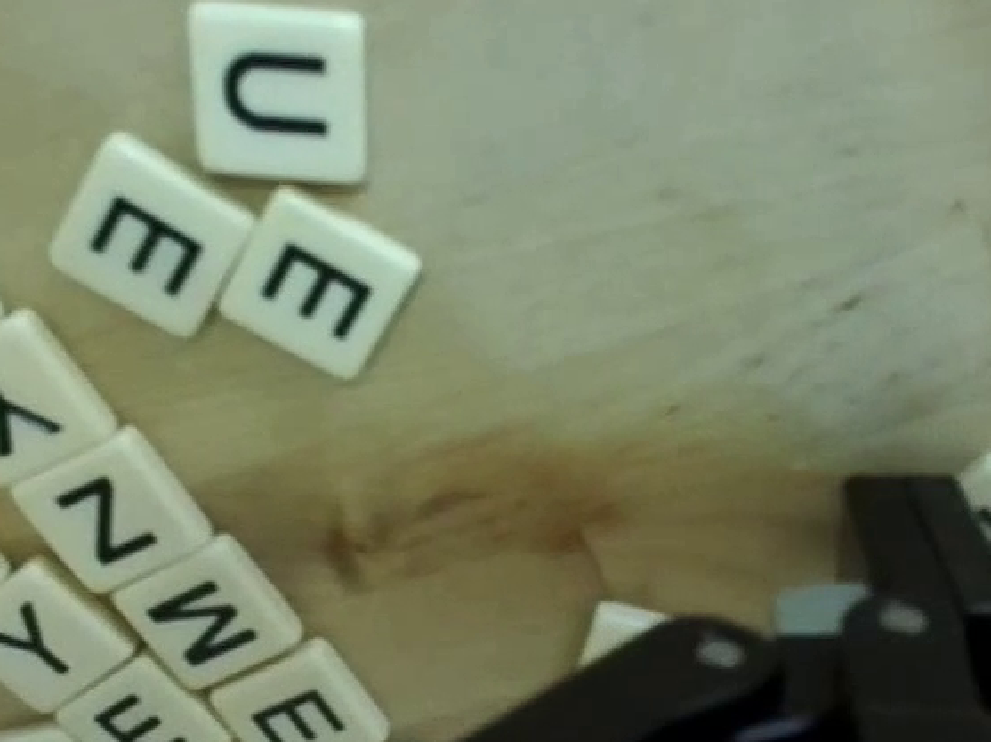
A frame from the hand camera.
> the tile seen at (x=321, y=282), width
approx. 0.7 inches
> Say the depth of the tile seen at (x=321, y=282).
approx. 6.1 inches
